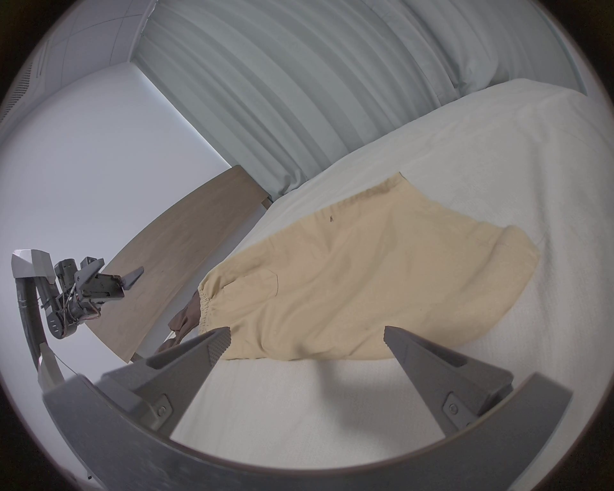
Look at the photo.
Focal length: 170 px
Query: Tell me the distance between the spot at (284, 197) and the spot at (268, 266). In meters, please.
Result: Roughly 1.025 meters
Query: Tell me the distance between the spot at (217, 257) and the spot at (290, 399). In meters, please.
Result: Roughly 1.021 meters
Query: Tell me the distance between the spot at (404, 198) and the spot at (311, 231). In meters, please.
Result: Roughly 0.151 meters
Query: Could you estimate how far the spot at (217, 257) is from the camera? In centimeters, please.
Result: Roughly 97.9 centimeters
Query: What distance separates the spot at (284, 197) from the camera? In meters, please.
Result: Roughly 1.232 meters
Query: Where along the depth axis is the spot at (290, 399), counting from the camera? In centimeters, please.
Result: Roughly 11.8 centimeters
